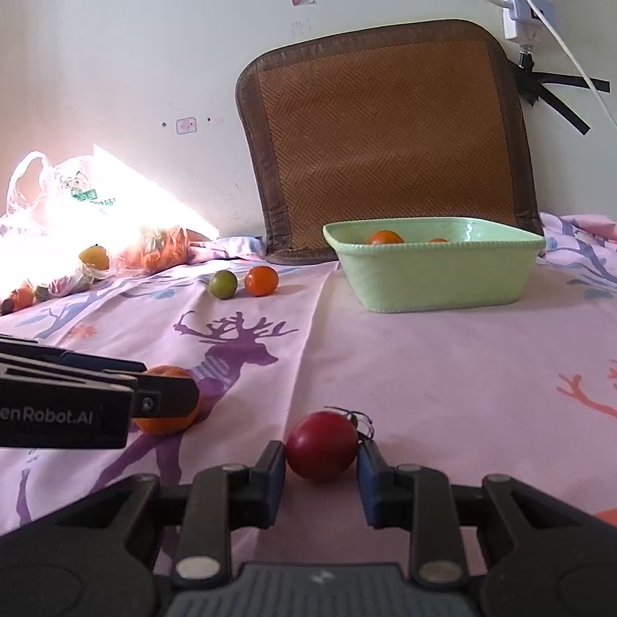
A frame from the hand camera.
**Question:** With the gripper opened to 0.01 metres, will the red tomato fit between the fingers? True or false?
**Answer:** False.

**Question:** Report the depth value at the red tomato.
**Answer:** 0.136 metres.

